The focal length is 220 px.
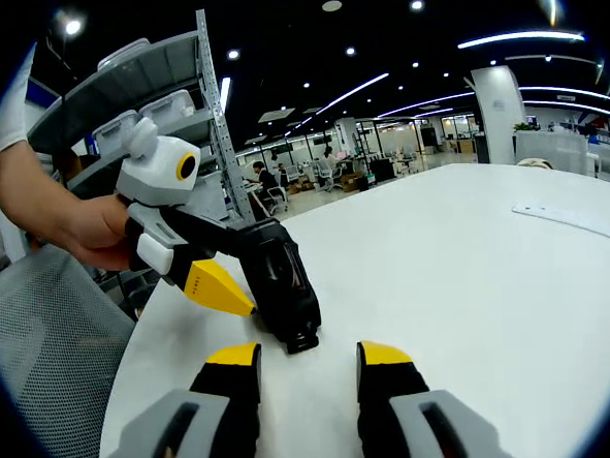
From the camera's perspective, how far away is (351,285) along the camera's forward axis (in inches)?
8.11

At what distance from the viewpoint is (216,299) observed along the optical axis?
127mm

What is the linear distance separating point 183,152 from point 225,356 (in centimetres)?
17.5

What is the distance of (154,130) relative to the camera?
146 millimetres

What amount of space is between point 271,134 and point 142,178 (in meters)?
5.91

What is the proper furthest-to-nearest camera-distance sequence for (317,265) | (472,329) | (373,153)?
(373,153), (317,265), (472,329)

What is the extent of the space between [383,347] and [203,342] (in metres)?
0.17

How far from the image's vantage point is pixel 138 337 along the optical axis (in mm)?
198

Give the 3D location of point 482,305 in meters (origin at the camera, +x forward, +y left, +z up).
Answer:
(0.118, -0.135, -0.056)

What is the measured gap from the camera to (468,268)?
0.540 ft

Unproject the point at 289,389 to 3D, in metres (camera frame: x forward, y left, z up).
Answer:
(0.111, 0.010, -0.101)

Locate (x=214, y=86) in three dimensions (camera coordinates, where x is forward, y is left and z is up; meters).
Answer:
(0.792, 0.420, 0.665)

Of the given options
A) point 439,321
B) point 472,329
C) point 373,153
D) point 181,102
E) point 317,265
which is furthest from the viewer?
point 373,153

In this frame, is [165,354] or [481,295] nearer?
[481,295]

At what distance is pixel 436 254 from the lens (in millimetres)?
207

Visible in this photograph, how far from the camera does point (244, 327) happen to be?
187 millimetres

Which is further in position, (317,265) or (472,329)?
(317,265)

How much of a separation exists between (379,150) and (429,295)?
5824 mm

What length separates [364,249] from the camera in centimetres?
27.3

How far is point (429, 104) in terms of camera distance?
15.629ft

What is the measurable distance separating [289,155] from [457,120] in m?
4.92

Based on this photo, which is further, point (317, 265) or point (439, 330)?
point (317, 265)
